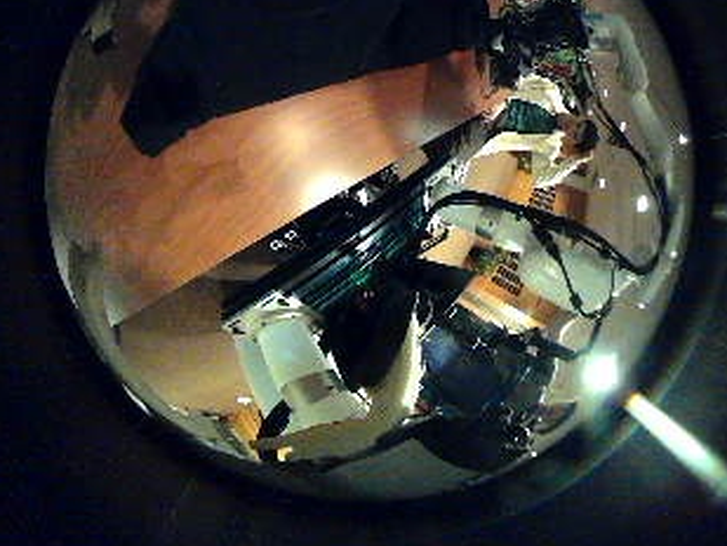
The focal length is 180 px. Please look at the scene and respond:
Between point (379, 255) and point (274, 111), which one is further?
point (379, 255)

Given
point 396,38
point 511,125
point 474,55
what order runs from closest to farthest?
point 396,38 → point 474,55 → point 511,125

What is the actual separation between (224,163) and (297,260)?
0.709ft

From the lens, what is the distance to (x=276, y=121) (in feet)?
0.30

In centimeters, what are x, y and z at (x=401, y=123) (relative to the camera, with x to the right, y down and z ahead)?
(4.5, -16.5, 15.1)

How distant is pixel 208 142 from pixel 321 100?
0.10 m

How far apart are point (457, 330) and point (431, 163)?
0.36m

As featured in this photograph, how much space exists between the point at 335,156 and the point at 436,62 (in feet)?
0.67

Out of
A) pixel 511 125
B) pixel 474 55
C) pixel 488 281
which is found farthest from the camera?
pixel 488 281

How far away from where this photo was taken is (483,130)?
60.7 centimetres

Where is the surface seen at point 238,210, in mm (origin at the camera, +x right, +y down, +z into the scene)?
(-107, -41, 129)

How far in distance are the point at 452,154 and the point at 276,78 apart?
2.732 feet

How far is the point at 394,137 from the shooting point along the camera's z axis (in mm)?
160

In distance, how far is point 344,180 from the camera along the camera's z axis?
16.5 centimetres

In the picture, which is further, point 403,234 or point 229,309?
point 403,234

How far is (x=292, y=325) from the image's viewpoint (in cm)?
31.8

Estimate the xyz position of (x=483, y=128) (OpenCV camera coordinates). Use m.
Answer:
(0.663, -0.671, 0.596)

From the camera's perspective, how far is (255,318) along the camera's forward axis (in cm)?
29.4

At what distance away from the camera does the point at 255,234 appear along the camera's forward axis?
0.501ft

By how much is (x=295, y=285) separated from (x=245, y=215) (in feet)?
0.60

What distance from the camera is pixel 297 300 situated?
0.32 m

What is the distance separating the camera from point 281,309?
1.016 ft

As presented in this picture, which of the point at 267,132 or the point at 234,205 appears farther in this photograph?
the point at 234,205
